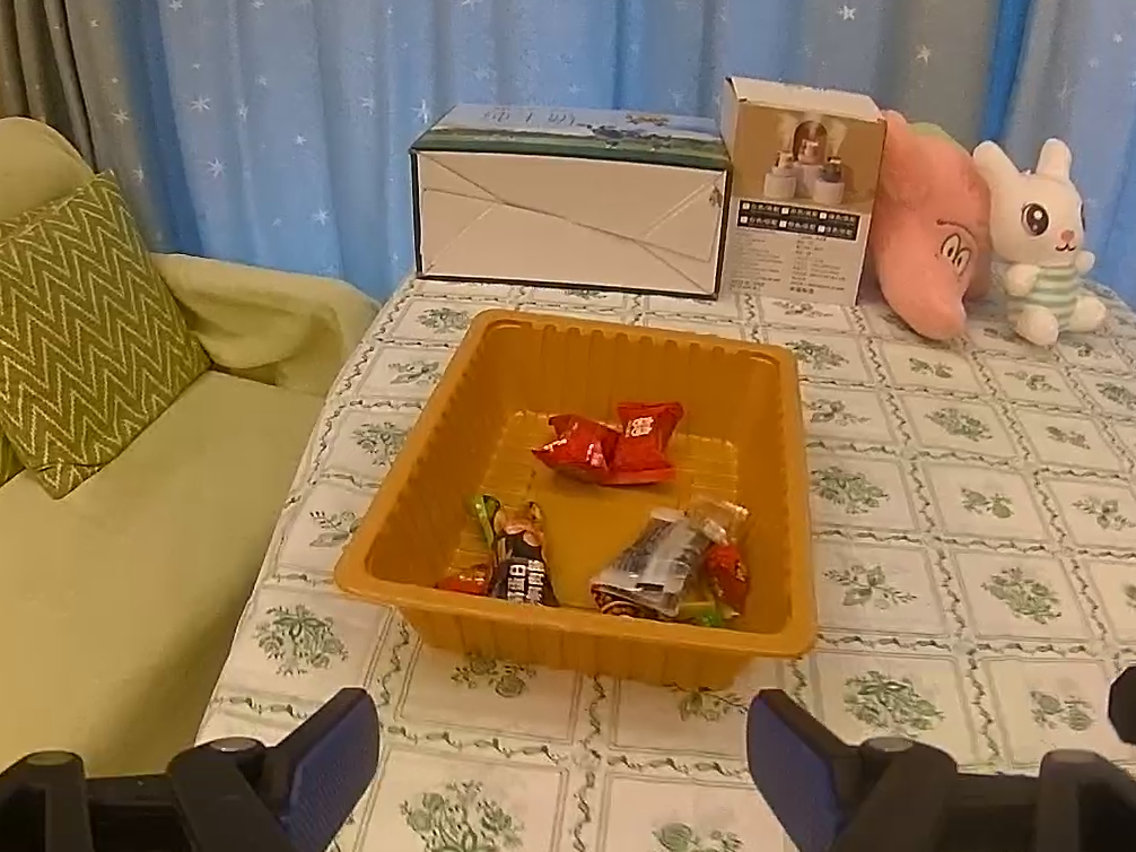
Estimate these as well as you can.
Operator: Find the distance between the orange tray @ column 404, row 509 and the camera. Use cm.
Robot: 41.7 centimetres
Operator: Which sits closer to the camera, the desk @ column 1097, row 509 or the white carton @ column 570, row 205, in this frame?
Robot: the desk
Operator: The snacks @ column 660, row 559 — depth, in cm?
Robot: 42.1 centimetres
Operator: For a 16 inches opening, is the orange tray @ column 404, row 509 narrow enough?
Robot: yes
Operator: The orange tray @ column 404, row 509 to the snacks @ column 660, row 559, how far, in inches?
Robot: 5.1 inches
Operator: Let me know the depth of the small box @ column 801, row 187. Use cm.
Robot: 67.9 centimetres
